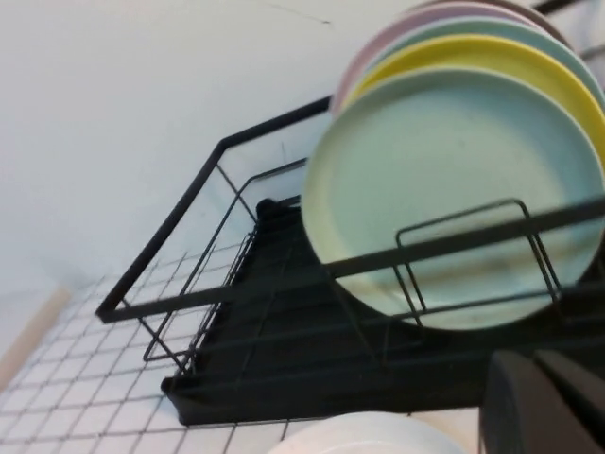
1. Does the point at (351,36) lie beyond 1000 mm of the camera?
no
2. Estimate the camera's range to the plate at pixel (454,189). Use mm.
approximately 383 mm
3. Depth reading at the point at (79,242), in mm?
approximately 824 mm
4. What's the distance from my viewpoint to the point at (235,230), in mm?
approximately 730 mm
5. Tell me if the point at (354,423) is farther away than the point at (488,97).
yes
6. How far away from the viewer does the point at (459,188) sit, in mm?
approximately 381 mm
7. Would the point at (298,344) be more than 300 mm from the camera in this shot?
yes
